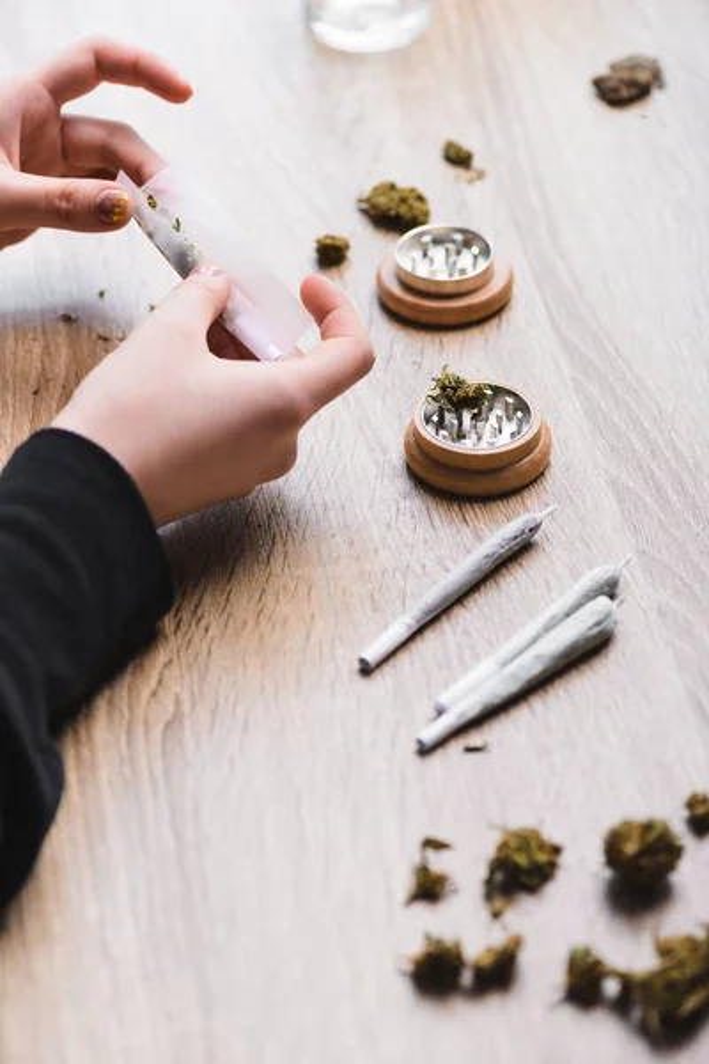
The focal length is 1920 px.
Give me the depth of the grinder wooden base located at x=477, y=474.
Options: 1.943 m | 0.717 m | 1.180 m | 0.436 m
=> 0.717 m
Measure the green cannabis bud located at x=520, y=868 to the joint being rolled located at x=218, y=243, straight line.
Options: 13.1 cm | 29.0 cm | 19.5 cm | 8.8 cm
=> 29.0 cm
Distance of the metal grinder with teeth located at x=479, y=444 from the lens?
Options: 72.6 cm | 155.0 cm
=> 72.6 cm
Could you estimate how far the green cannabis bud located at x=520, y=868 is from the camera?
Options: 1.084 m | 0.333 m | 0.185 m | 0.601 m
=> 0.601 m
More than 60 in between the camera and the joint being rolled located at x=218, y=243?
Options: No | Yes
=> No
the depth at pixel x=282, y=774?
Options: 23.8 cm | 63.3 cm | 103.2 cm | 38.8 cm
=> 63.3 cm
